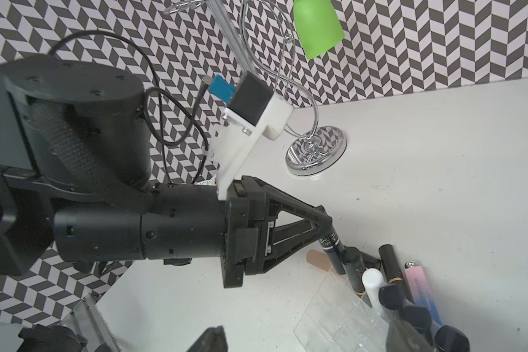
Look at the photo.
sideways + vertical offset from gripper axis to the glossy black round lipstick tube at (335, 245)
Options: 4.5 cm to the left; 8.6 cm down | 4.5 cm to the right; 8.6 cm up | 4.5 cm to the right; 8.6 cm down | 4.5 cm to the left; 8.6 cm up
4.5 cm to the right; 8.6 cm down
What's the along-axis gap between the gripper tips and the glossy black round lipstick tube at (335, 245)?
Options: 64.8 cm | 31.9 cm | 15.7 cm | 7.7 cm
15.7 cm
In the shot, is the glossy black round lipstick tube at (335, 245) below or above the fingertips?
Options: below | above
above
